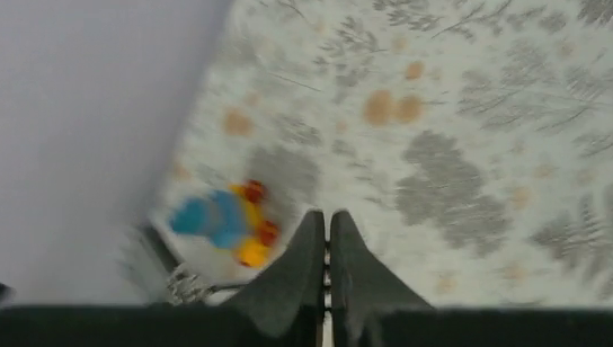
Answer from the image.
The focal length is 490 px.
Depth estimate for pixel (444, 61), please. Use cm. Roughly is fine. 44
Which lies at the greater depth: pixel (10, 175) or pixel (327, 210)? pixel (10, 175)
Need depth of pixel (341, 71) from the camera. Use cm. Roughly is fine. 55
